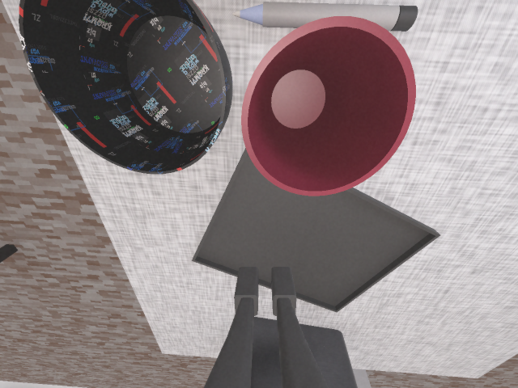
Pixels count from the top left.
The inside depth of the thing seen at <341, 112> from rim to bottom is 11.1 cm.
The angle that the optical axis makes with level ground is 59°.
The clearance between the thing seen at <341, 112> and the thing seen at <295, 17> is 2.5 cm.
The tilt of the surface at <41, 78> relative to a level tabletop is 89°.
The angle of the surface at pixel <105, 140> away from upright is 3°.
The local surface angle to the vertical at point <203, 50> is 90°.
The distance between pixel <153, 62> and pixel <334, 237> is 29.9 cm.
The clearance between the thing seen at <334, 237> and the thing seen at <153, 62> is 3.4 cm.
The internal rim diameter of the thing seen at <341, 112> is 7.9 cm.
